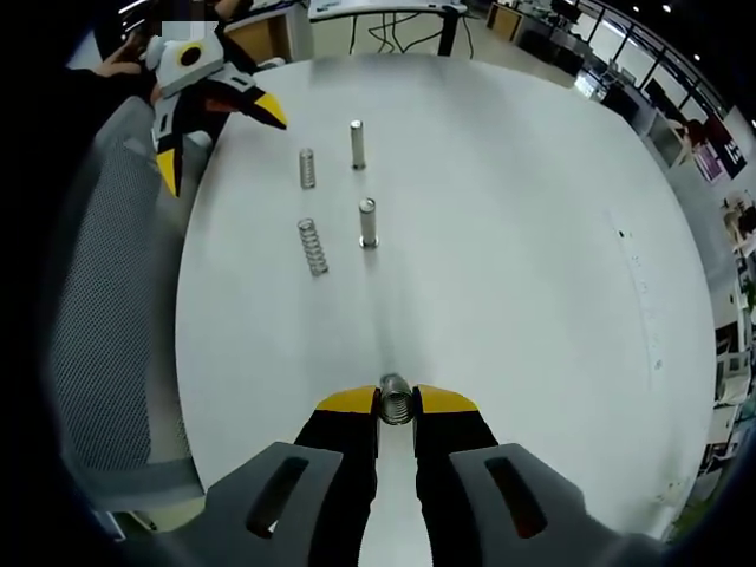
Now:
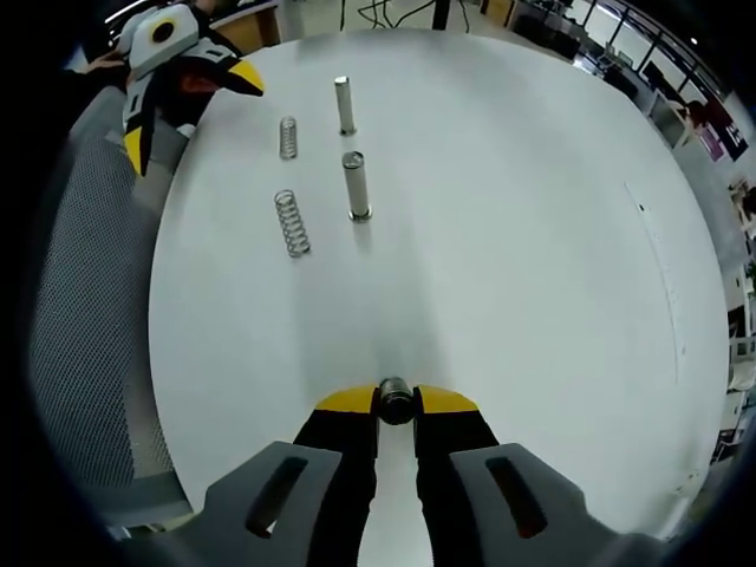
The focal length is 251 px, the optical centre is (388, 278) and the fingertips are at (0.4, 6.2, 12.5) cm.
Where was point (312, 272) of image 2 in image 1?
[328, 289]
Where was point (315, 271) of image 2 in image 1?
[331, 288]
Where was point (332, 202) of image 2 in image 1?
[346, 229]
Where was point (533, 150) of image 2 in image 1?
[522, 182]
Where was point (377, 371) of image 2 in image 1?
[380, 374]
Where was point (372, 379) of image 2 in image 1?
[373, 382]
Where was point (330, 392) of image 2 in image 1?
[331, 393]
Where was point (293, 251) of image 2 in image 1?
[314, 271]
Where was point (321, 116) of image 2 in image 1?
[335, 148]
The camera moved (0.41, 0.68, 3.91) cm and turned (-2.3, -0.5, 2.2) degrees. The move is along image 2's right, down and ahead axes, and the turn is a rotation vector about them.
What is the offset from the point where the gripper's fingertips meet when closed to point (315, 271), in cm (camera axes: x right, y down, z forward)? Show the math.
Same point in image 1: (331, 288)
Lens distortion: small
With the camera's turn undone = (331, 288) rotated by (2.3, 0.5, -2.2) degrees = (334, 280)
Disparity in x = 334 − 315 = 19 px
Pixels from centre = 334 − 388 = -54 px
Depth = (focal length × move right − pixels from centre × move ahead) / disparity = (251 × 0.41 − (-54) × 3.91) / 19 = (102.91 − (-211.14)) / 19 = 314.05 / 19 = 16.5 cm
Right of the camera = (x − centre x) × depth / focal length = (315 − 388) × 16.5 / 251 = -4.8 cm
Down from the camera = (y − centre y) × depth / focal length = (271 − 278) × 16.5 / 251 = -0.5 cm
Offset = (right, down, depth) − fingertips = (-4.8, -0.5, 16.5) − (0.4, 6.2, 12.5) = (-5.2, -6.7, 4.0) cm
Between the fingers? no
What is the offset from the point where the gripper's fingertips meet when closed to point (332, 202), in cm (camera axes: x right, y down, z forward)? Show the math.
Same point in image 1: (346, 229)
Lens distortion: too large to triangulate
Depth by eye ≈ 17.7 cm
Right of the camera ≈ -4.1 cm
Down from the camera ≈ -5.6 cm
Offset = (right, down, depth) − fingertips = (-4.1, -5.6, 17.7) − (0.4, 6.2, 12.5) = (-4.5, -11.8, 5.2) cm
Between the fingers? no
